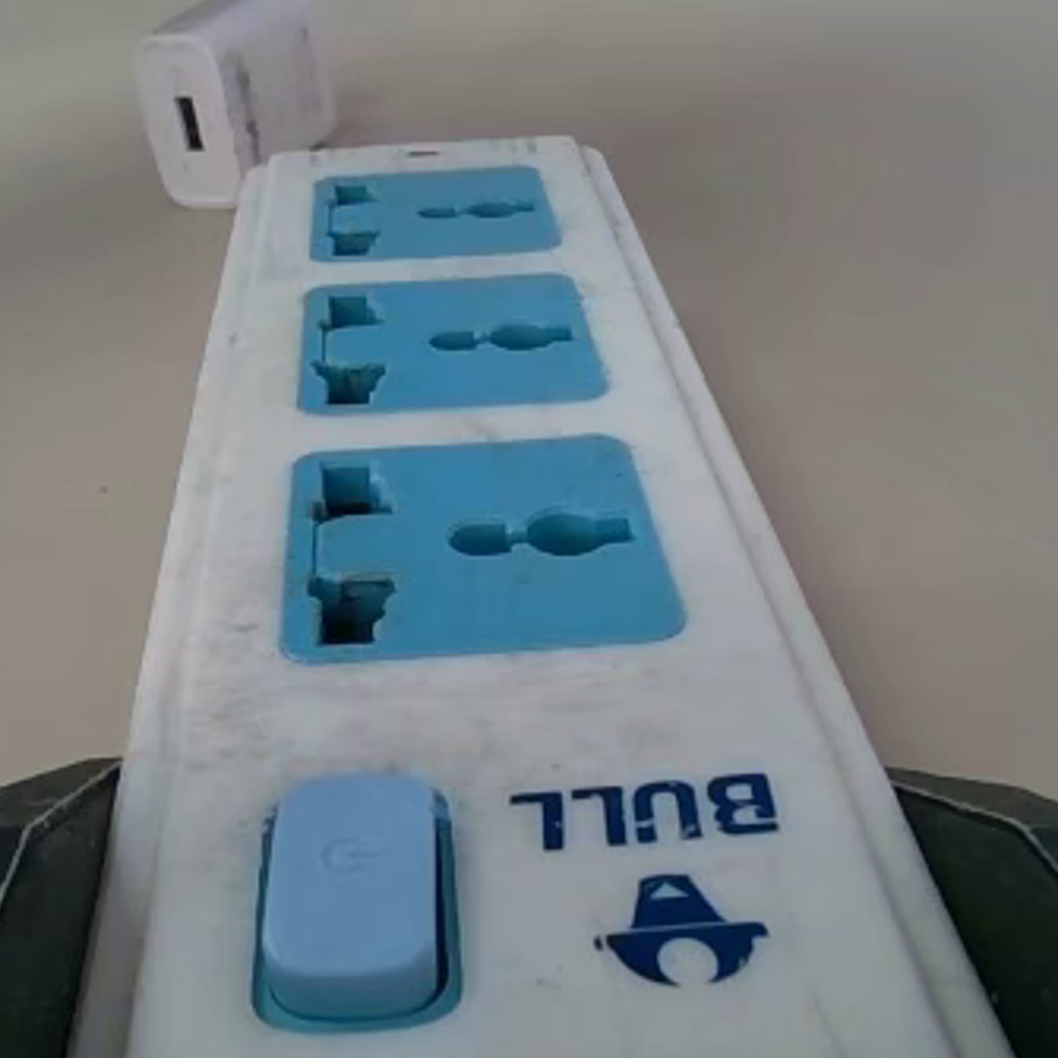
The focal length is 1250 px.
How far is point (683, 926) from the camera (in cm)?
7.5
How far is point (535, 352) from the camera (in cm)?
13.8
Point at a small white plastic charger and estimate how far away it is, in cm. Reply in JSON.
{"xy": [232, 77], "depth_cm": 25.2}
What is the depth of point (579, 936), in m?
0.07
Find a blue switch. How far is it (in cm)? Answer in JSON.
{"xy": [358, 860], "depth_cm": 7.6}
